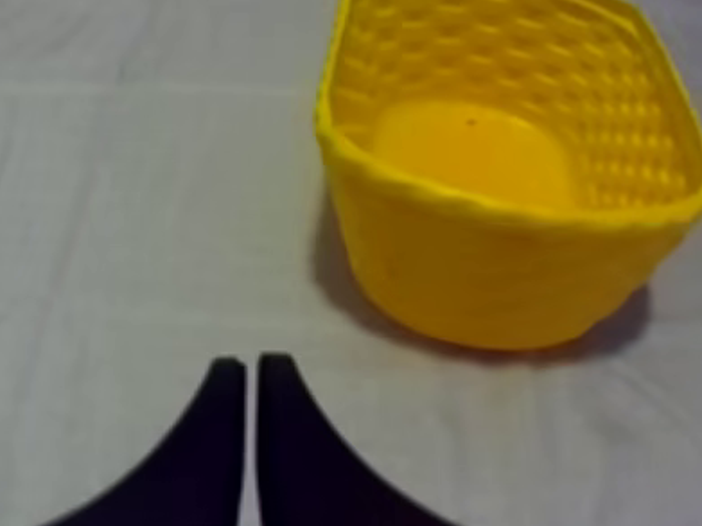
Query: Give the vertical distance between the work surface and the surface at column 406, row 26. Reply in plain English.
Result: Measured up from the work surface, the surface at column 406, row 26 is at 5.4 centimeters.
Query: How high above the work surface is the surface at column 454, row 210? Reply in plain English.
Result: Relative to the work surface, the height of the surface at column 454, row 210 is 10.0 centimeters.
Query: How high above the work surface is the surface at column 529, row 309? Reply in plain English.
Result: Measured up from the work surface, the surface at column 529, row 309 is at 4.5 centimeters.
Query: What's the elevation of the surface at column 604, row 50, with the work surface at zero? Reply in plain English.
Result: The surface at column 604, row 50 is 6.7 centimeters above the work surface.
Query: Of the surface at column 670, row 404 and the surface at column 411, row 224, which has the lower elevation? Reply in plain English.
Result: The one that's lower is the surface at column 670, row 404.
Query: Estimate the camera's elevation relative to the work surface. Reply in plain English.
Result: The lens's height over the work surface is 26.4 centimeters.
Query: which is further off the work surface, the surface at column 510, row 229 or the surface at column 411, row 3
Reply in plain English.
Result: Of the surface at column 510, row 229 and the surface at column 411, row 3, the surface at column 510, row 229 is higher.
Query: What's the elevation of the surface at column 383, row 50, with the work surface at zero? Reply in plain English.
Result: Measured up from the work surface, the surface at column 383, row 50 is at 4.1 centimeters.
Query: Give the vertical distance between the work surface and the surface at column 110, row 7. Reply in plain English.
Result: Relative to the work surface, the height of the surface at column 110, row 7 is 0.0 centimeters.
